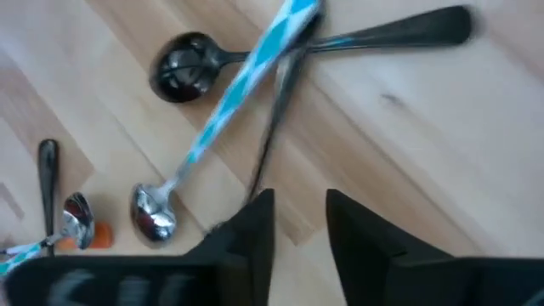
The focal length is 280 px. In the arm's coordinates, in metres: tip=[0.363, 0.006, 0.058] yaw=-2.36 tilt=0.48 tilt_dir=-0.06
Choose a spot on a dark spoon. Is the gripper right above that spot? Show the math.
Dark spoon: at (48, 149)
Where the gripper would land: (325, 184)
Offset right in the image ≈ -0.226 m
Offset up in the image ≈ 0.022 m
Image right, in the arm's axes = (cos(yaw), sin(yaw)) = (cos(-2.36), sin(-2.36)) = (-0.710, -0.704)
Image up, in the arm's axes = (-sin(yaw), cos(yaw)) = (0.704, -0.710)
Move = offset right × image right + offset up × image up = -0.226 × (-0.710, -0.704) + 0.022 × (0.704, -0.710) = (0.176, 0.143) m
Target = tip + move = (0.363, 0.006) + (0.176, 0.143) = (0.539, 0.149) m
Length of the move = √(0.176² + 0.143²) = 0.227 m
Lined up (within 0.02 m)? 0.227 ≥ 0.02, so no
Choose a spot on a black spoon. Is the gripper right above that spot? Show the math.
Black spoon: at (191, 59)
Where the gripper would land: (325, 184)
Offset right in the image ≈ -0.078 m
Offset up in the image ≈ 0.076 m
Image right, in the arm's axes = (cos(yaw), sin(yaw)) = (cos(-2.36), sin(-2.36)) = (-0.710, -0.704)
Image up, in the arm's axes = (-sin(yaw), cos(yaw)) = (0.704, -0.710)
Move = offset right × image right + offset up × image up = -0.078 × (-0.710, -0.704) + 0.076 × (0.704, -0.710) = (0.109, 0.001) m
Target = tip + move = (0.363, 0.006) + (0.109, 0.001) = (0.472, 0.007) m
Length of the move = √(0.109² + 0.001²) = 0.109 m
Lined up (within 0.02 m)? 0.109 ≥ 0.02, so no
